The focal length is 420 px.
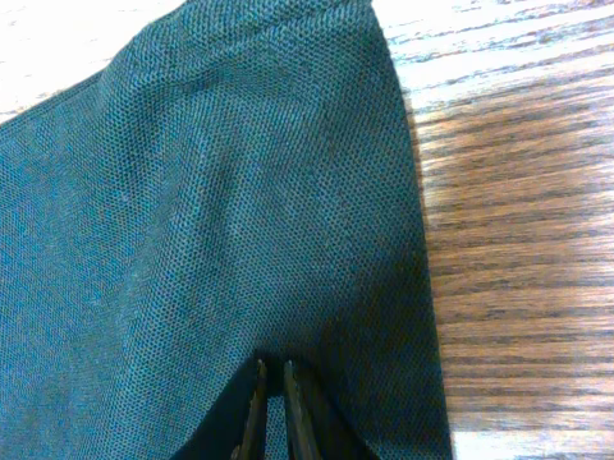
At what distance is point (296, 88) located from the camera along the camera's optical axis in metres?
0.083

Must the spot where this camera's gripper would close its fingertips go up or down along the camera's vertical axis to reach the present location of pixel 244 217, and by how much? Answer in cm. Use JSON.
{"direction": "up", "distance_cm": 3.7}

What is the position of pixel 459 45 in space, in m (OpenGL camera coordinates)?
(0.028, 0.035, -0.079)

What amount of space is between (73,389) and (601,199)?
5.28 inches

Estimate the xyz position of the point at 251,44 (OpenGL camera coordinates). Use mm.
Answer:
(-11, 37, -81)

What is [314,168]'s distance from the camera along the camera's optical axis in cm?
8.4

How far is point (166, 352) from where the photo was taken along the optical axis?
99mm

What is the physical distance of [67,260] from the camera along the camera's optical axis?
0.105 metres

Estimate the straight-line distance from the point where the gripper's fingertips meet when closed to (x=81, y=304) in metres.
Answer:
0.056

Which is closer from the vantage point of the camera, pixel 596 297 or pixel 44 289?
pixel 596 297

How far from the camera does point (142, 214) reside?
97 mm

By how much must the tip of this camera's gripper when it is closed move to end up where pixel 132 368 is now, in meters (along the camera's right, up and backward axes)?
(-0.036, -0.001, -0.007)

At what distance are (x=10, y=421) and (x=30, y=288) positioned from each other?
0.049 meters

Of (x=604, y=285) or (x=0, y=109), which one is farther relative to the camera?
(x=0, y=109)

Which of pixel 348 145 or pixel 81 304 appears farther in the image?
pixel 81 304

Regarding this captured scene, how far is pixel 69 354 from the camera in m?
0.111

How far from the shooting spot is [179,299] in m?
0.095

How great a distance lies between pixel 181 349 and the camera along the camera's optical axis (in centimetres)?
9.8

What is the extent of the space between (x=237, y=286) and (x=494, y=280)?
0.176ft

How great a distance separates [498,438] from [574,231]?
46 millimetres

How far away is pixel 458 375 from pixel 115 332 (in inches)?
3.23

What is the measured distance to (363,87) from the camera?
0.081 metres

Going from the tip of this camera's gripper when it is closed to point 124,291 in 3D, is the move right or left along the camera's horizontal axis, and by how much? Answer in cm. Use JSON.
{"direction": "left", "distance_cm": 3.8}

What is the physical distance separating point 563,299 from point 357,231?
4.1 centimetres

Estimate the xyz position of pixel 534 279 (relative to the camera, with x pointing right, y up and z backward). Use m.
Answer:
(0.044, -0.009, -0.083)
